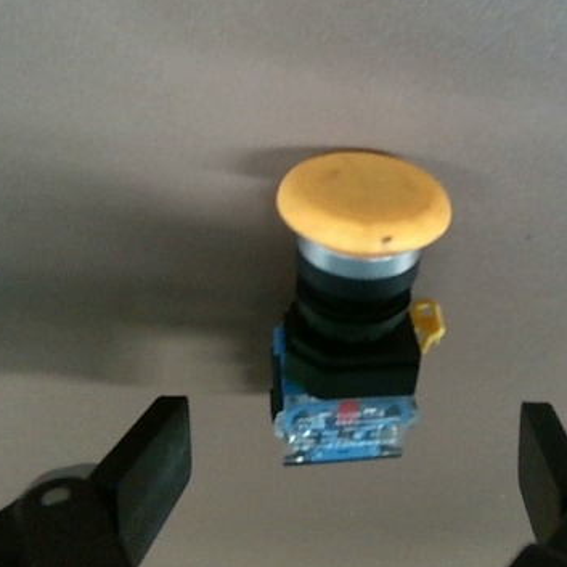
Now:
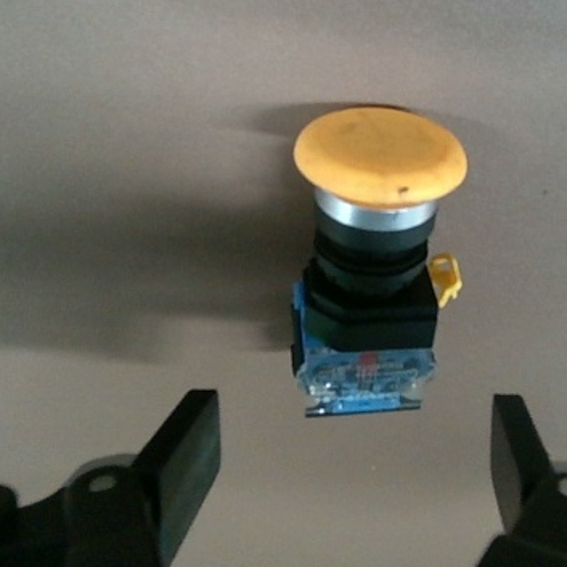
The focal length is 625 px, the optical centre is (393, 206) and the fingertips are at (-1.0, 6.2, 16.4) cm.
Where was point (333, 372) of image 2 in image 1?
[313, 419]
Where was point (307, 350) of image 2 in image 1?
[286, 398]
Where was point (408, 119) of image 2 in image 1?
[393, 165]
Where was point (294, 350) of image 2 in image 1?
[273, 396]
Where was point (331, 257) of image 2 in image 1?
[313, 304]
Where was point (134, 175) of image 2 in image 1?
[113, 216]
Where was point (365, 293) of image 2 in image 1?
[346, 340]
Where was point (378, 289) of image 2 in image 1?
[359, 337]
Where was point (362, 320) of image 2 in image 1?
[342, 368]
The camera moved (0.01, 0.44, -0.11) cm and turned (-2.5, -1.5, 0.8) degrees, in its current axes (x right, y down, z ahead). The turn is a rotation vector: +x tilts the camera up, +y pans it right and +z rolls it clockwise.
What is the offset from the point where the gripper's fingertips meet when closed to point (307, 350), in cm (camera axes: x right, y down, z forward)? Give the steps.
Match in image 1: (286, 398)
Lens distortion: small
Without the rotation = (286, 398) rotated by (2.5, 1.5, -0.8) degrees = (306, 369)
Shift in y = 369 - 350 = 19 px
Pixels from centre = 369 - 206 = 163 px
Depth = (focal length · move down - pixels from centre · move ahead) / shift = (625 · 0.44 - 163 · (-0.11)) / 19 = (275 - (-17.93)) / 19 = 292.93 / 19 = 15.4 cm
Right of the camera = (x - centre x) · depth / focal length = (307 - 393) · 15.4 / 625 = -2.1 cm
Down from the camera = (y - centre y) · depth / focal length = (350 - 206) · 15.4 / 625 = 3.5 cm
From the fingertips = (right, down, depth) - fingertips = (-2.1, 3.5, 15.4) - (-1.0, 6.2, 16.4) = (-1.1, -2.7, -1.0) cm
Would the fingertips close on that exact spot? no
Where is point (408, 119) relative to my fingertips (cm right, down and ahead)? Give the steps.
Match in image 1: (393, 165)
Lens distortion: small
Without the rotation = (393, 165) rotated by (2.5, 1.5, -0.8) degrees = (409, 137)
Shift in y = 137 - 119 = 18 px
Pixels from centre = 137 - 206 = -69 px
Depth = (focal length · move down - pixels from centre · move ahead) / shift = (625 · 0.44 - (-69) · (-0.11)) / 18 = (275 - 7.59) / 18 = 267.41 / 18 = 14.9 cm
Right of the camera = (x - centre x) · depth / focal length = (408 - 393) · 14.9 / 625 = 0.4 cm
Down from the camera = (y - centre y) · depth / focal length = (119 - 206) · 14.9 / 625 = -2.1 cm
From the fingertips = (right, down, depth) - fingertips = (0.4, -2.1, 14.9) - (-1.0, 6.2, 16.4) = (1.4, -8.3, -1.5) cm
Would the fingertips close on that exact spot? no
